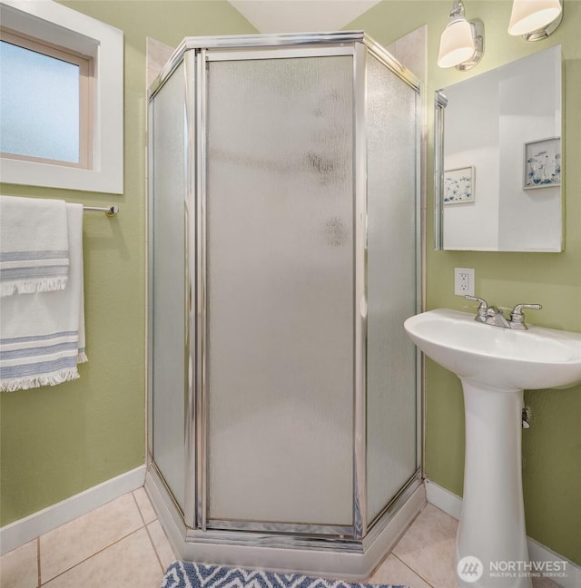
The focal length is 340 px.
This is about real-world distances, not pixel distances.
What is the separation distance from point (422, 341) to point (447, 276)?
1.77 ft

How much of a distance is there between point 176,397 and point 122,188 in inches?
39.3

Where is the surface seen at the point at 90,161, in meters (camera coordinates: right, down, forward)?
(-0.92, -0.61, 1.58)

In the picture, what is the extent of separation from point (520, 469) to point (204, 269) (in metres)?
1.35

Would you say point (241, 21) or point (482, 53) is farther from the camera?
point (241, 21)

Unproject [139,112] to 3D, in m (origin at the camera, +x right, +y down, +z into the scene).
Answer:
(-0.73, -0.88, 1.66)

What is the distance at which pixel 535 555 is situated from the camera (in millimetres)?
1319

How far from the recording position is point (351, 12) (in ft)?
6.12

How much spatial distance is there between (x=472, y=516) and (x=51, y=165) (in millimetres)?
2108

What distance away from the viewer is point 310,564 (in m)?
1.29

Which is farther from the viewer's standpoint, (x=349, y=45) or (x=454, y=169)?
(x=454, y=169)

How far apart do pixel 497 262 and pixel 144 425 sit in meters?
1.83

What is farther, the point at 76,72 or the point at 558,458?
the point at 76,72

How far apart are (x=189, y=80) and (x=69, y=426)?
1.54m

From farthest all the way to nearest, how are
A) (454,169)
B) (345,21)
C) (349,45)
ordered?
(345,21) > (454,169) > (349,45)

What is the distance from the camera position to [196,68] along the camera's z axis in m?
1.26

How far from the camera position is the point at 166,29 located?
5.61 ft

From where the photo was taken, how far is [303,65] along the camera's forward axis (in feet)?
4.05

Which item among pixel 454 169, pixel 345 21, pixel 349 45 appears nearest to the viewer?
pixel 349 45

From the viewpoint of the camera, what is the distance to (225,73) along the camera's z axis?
1.25 m

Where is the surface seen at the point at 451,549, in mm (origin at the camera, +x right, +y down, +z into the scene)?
(658, 1044, 1396)

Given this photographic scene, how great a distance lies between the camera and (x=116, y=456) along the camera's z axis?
5.49ft

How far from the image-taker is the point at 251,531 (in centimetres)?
133
